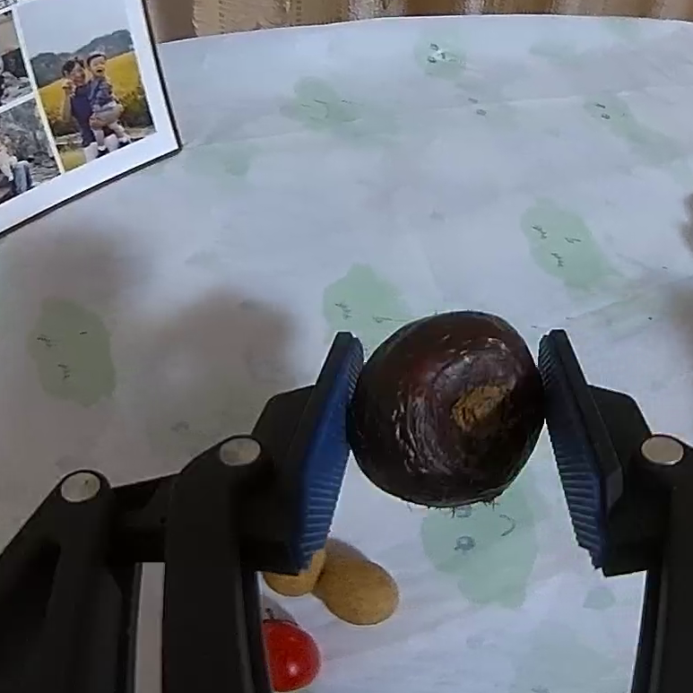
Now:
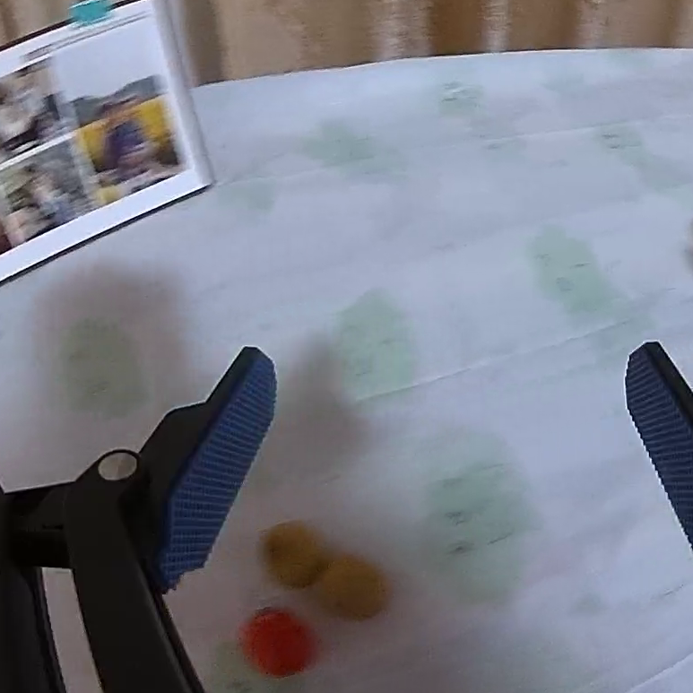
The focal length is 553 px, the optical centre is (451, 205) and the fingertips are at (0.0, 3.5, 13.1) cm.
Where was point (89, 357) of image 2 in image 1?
[56, 339]
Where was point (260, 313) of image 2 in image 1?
[240, 288]
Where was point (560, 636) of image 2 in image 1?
[574, 632]
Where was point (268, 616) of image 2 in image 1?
[271, 626]
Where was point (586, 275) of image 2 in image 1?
[581, 250]
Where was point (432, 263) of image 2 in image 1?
[422, 234]
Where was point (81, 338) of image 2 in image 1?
[46, 318]
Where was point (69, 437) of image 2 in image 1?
[41, 428]
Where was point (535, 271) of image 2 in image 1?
[530, 244]
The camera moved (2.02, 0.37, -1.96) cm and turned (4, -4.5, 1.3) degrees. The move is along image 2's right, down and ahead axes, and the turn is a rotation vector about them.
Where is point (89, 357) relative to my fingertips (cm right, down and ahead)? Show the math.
Same point in image 1: (56, 339)
Lens distortion: too large to triangulate
Depth ≈ 24.9 cm
Right of the camera ≈ -20.0 cm
Down from the camera ≈ 8.4 cm
Offset = (right, down, depth) − fingertips = (-20.0, 8.4, 24.9) − (0.0, 3.5, 13.1) = (-20.0, 4.9, 11.8) cm
If I closed now, would that point be between the fingertips? no
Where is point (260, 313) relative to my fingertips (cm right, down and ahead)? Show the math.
Same point in image 1: (240, 288)
Lens distortion: small
With the camera's turn undone = (240, 288) rotated by (-4, 4.5, -1.3) degrees = (288, 329)
Disparity in x = 288 − 260 = 28 px
Pixels from centre = 288 − 451 = -163 px
Depth = (focal length × move right − pixels from centre × move ahead) ÷ disparity = (553 × 2.02 − (-163) × (-1.96)) ÷ 28 = (1117.06 − 319.48) ÷ 28 = 797.58 ÷ 28 = 28.5 cm
Right of the camera ≈ -10.4 cm
Down from the camera ≈ 5.9 cm
Offset = (right, down, depth) − fingertips = (-10.4, 5.9, 28.5) − (0.0, 3.5, 13.1) = (-10.4, 2.4, 15.4) cm
If I closed now, would that point be between the fingertips? no
